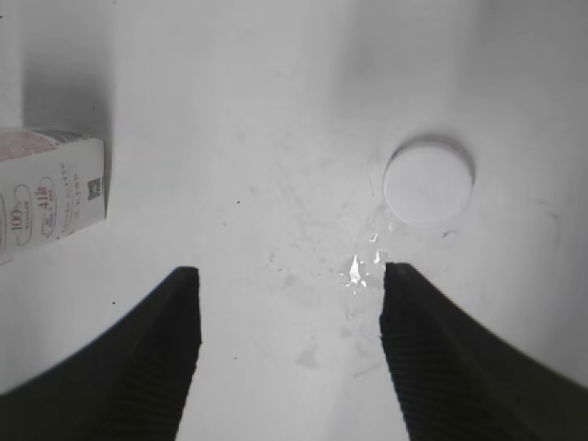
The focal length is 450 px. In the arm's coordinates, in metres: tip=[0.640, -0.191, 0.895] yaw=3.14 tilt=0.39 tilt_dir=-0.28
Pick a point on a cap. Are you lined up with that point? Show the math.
Cap: at (427, 182)
Spot straight below the gripper: (371, 186)
Offset right in the image ≈ 0.027 m
Offset up in the image ≈ 0.006 m
Image right, in the arm's axes = (cos(yaw), sin(yaw)) = (cos(3.14), sin(3.14)) = (-1.000, 0.002)
Image up, in the arm's axes = (-sin(yaw), cos(yaw)) = (-0.002, -1.000)
Move = offset right × image right + offset up × image up = 0.027 × (-1.000, 0.002) + 0.006 × (-0.002, -1.000) = (-0.027, -0.006) m
Target = tip + move = (0.640, -0.191) + (-0.027, -0.006) = (0.613, -0.197) m
Length of the move = √((-0.027)² + (-0.006)²) = 0.028 m
Lined up (within 0.02 m)? 0.028 ≥ 0.02, so no
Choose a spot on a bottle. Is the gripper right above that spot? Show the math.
Bottle: at (46, 189)
Spot straight below the gripper: (371, 186)
Offset right in the image ≈ -0.148 m
Offset up in the image ≈ -0.001 m
Image right, in the arm's axes = (cos(yaw), sin(yaw)) = (cos(3.14), sin(3.14)) = (-1.000, 0.002)
Image up, in the arm's axes = (-sin(yaw), cos(yaw)) = (-0.002, -1.000)
Move = offset right × image right + offset up × image up = -0.148 × (-1.000, 0.002) + (-0.001) × (-0.002, -1.000) = (0.148, 0.001) m
Target = tip + move = (0.640, -0.191) + (0.148, 0.001) = (0.788, -0.190) m
Length of the move = √(0.148² + 0.001²) = 0.148 m
Lined up (within 0.02 m)? 0.148 ≥ 0.02, so no
